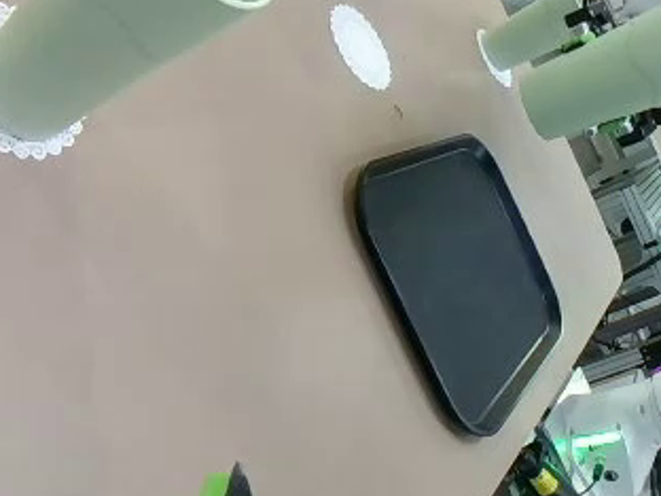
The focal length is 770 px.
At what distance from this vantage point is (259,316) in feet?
1.65

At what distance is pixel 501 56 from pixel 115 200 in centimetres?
76.2

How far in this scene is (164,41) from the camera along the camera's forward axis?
328 millimetres

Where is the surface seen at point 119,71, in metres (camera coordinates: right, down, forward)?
(-0.101, -0.081, 0.348)

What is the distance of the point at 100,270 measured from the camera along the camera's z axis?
412 millimetres

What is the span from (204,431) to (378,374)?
0.19m

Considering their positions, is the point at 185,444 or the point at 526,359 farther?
the point at 526,359

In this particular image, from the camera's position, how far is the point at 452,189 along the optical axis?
79.0 centimetres

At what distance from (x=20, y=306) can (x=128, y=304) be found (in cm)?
7.1

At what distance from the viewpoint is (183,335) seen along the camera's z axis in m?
0.45

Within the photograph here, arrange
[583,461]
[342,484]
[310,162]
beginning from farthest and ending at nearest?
[583,461] → [310,162] → [342,484]

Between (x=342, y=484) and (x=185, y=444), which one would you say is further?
(x=342, y=484)

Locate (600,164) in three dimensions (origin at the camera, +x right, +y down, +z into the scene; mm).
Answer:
(1344, -418, 3654)

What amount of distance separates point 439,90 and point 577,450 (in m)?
0.60

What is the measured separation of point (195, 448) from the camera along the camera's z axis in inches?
16.55

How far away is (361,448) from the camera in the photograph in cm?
53.4

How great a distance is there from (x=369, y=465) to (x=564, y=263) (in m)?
0.58

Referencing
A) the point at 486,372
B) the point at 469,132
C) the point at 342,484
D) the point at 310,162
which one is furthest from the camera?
the point at 469,132

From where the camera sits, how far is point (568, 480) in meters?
1.04

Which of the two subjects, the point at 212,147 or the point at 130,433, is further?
the point at 212,147

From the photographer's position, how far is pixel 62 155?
414 mm

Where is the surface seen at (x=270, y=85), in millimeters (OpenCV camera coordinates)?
(-50, -128, 603)

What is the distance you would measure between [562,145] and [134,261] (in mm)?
942
